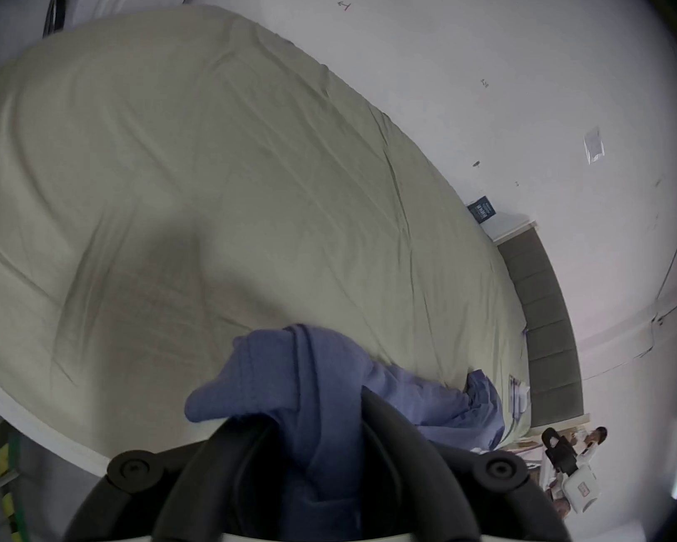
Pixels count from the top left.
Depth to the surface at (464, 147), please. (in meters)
It's roughly 0.983 m from the lens.

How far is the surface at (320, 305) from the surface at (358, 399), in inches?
About 7.1 in, straight-line.

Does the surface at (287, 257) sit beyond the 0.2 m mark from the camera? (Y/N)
Y

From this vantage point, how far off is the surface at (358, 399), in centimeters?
I'd say 8.1 cm.

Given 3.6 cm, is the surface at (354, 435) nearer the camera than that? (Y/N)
N

